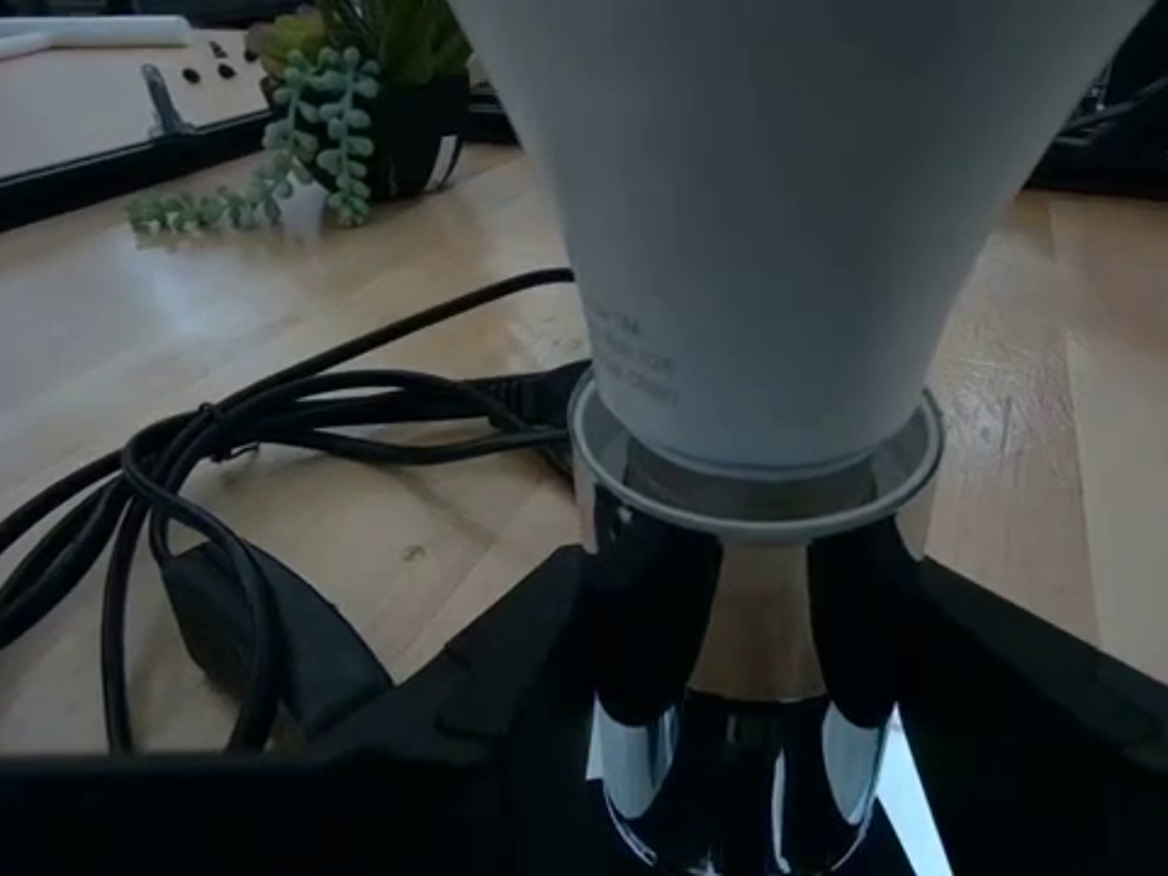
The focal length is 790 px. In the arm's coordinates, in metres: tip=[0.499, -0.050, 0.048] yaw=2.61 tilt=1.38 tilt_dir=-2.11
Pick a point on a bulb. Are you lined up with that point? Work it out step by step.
Bulb: pixel (787, 144)
Where the gripper would land, going straight down: (718, 796)
Gap right in the picture ≈ -0.005 m, ignoring height (the point only appears right of the landing spot because of the viewpoint)
Gap up in the picture ≈ -0.031 m, ignoring height (the point only appears above the landing spot because of the viewpoint)
Picture right, in the arm's axes = (cos(yaw), sin(yaw)) = (cos(2.61), sin(2.61)) = (-0.862, 0.507)
Picture up, in the arm's axes = (-sin(yaw), cos(yaw)) = (-0.507, -0.862)
Move = gap right × picture right + gap up × picture up = -0.005 × (-0.862, 0.507) + (-0.031) × (-0.507, -0.862) = (0.020, 0.024) m
New position = tip + move = (0.499, -0.050) + (0.020, 0.024) = (0.519, -0.026) m
Length of the move = √(0.020² + 0.024²) = 0.031 m
Lined up (within 0.02 m)? 0.031 ≥ 0.02, so no
